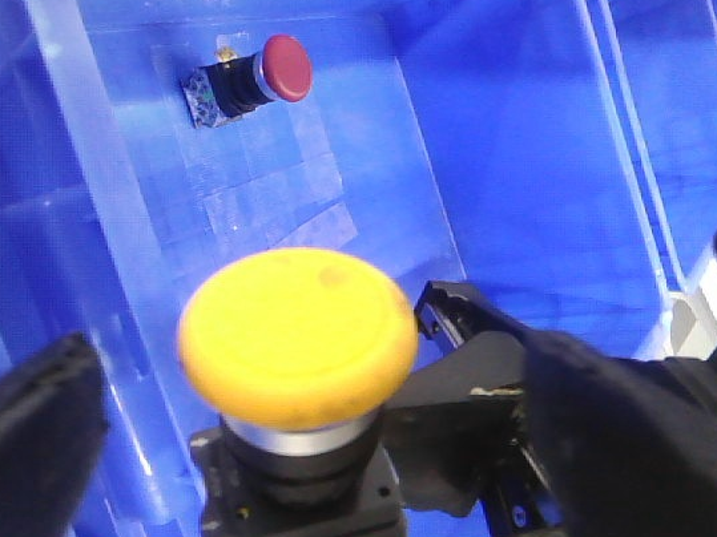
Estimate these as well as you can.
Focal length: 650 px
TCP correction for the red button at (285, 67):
left by 0.010 meters, up by 0.030 meters
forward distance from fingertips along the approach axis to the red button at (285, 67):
0.269 meters
